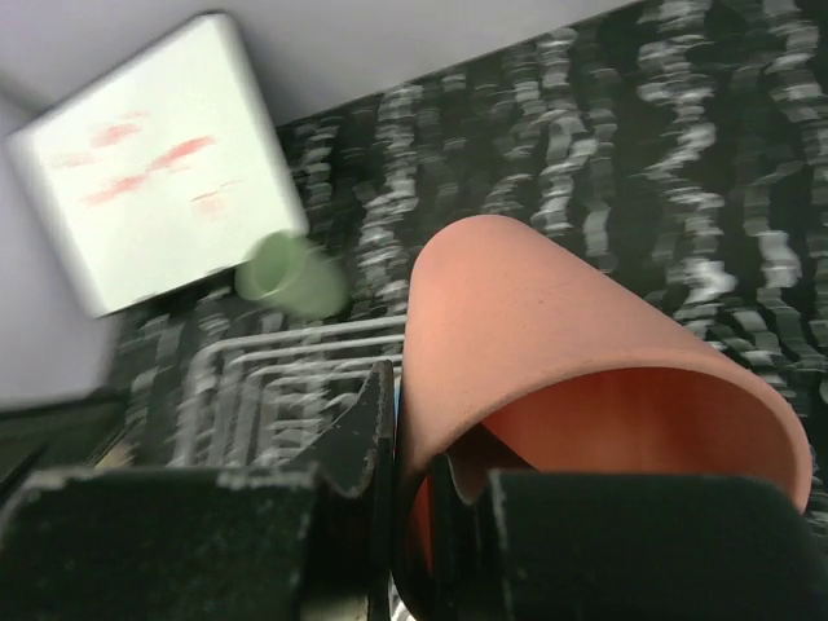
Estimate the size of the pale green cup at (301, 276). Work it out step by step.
True span ~ 11.8 cm
Edges: (248, 258), (347, 292)
Span in the image = sqrt((347 - 248)**2 + (292 - 258)**2) = 105 px
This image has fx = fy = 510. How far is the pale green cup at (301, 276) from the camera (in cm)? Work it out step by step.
Depth = focal length * true span / span in the image = 510 * 11.8 / 105 = 57.3 cm
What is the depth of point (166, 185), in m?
0.683
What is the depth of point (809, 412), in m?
0.369
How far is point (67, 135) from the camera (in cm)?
71.2
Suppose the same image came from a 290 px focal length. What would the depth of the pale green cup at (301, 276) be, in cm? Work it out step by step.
Depth = focal length * true span / span in the image = 290 * 11.8 / 105 = 32.6 cm
